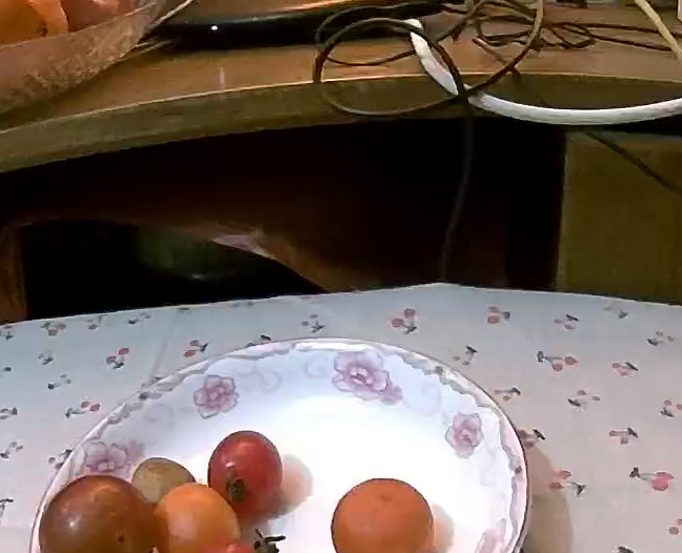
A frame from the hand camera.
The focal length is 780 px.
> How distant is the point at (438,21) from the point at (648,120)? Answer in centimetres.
15.8 centimetres.
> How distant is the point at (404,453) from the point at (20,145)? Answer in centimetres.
25.8 centimetres.
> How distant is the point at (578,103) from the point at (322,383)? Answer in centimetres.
17.9 centimetres.
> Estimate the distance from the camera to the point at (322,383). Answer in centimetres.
33.1 centimetres.
